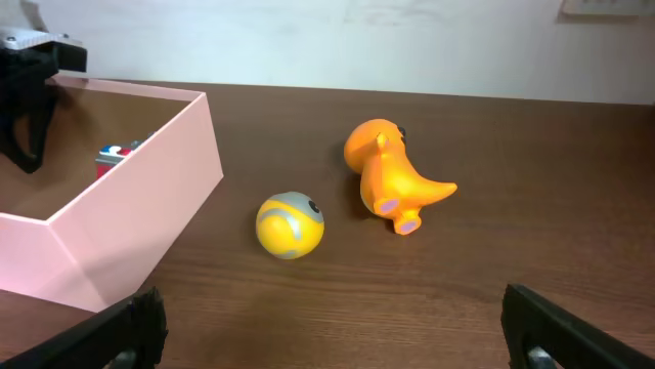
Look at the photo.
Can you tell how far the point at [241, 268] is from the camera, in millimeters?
289 mm
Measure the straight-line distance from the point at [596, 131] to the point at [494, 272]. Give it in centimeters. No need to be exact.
37 cm
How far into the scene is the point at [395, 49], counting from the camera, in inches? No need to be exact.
22 in
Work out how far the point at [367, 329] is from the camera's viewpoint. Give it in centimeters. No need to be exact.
25 cm
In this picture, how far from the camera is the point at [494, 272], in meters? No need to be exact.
0.29 m
